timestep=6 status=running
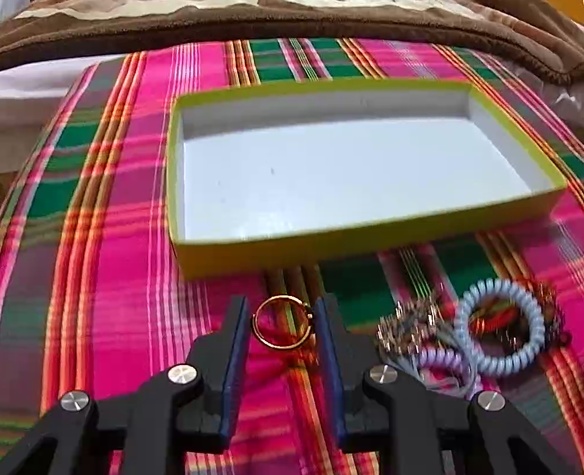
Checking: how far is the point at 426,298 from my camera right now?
19.0cm
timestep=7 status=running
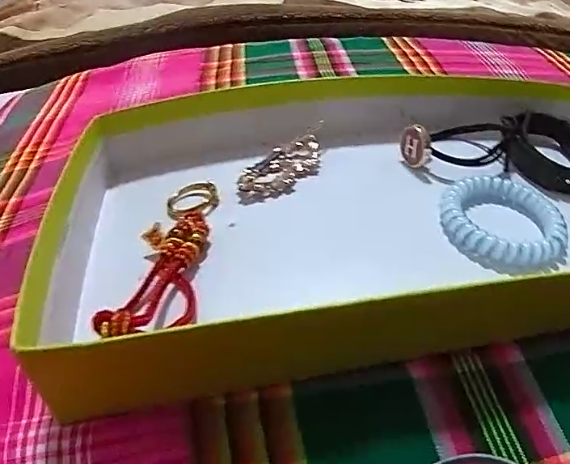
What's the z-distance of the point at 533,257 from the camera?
17.2cm
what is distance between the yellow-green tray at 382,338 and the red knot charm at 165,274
8.0cm
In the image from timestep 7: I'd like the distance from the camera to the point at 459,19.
52.1cm
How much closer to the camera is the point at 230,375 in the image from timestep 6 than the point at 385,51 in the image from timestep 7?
29.0cm
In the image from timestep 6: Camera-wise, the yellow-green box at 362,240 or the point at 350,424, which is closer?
The point at 350,424
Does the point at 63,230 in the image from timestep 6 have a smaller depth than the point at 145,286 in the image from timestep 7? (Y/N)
N
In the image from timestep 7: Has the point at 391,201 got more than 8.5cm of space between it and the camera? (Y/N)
Y
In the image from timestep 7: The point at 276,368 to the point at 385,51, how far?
30.9cm
